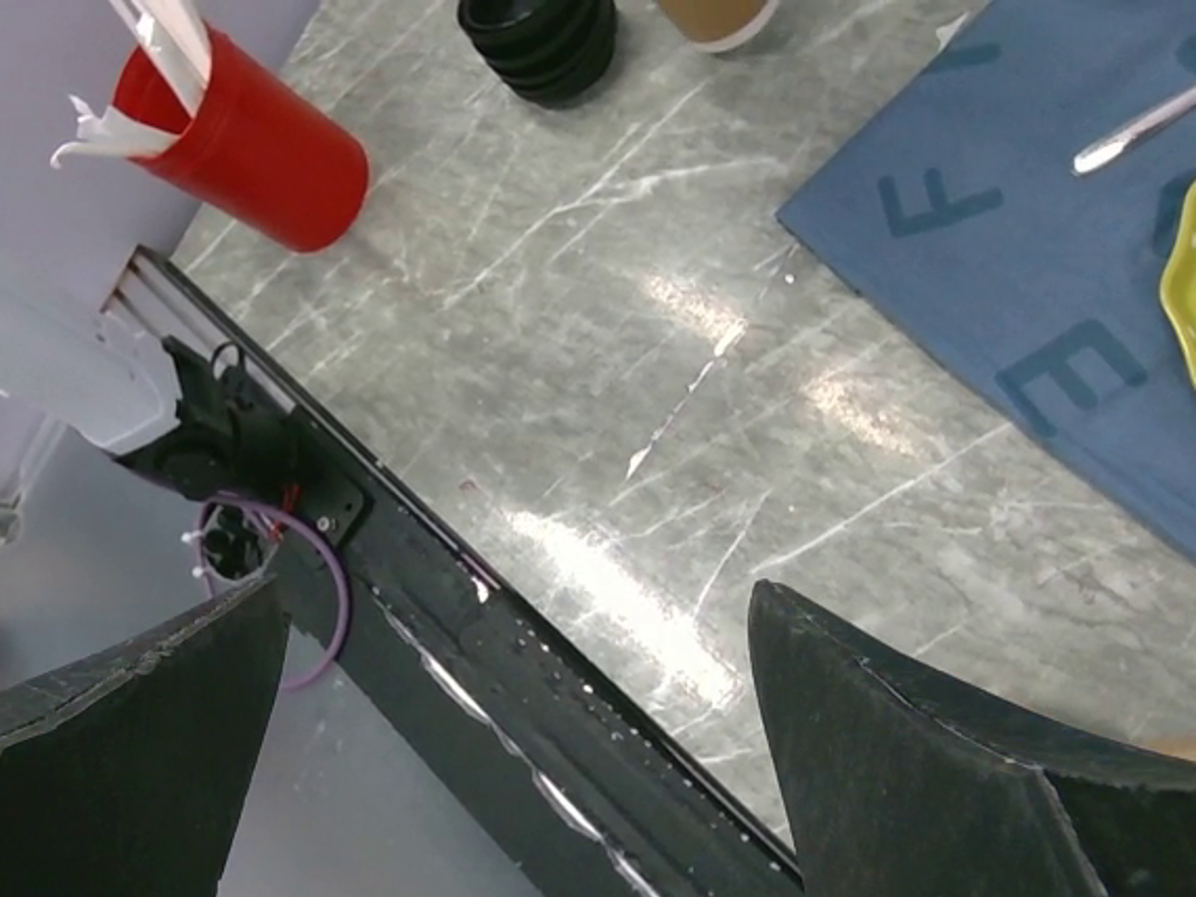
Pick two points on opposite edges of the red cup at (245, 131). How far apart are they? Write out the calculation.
Real size ≈ 9.9 cm
Edge pixels: (209, 199), (276, 75)
Size in the image = √((276 − 209)² + (199 − 75)²) = 141 px
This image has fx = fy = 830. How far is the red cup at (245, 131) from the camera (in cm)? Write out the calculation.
Distance = focal length × real size ÷ size in the image = 830 × 9.9 ÷ 141 = 58.3 cm
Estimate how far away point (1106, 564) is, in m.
0.391
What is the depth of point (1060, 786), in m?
0.061
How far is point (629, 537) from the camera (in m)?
0.508
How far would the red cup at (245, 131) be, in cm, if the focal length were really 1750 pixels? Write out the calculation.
Distance = focal length × real size ÷ size in the image = 1750 × 9.9 ÷ 141 = 122.9 cm
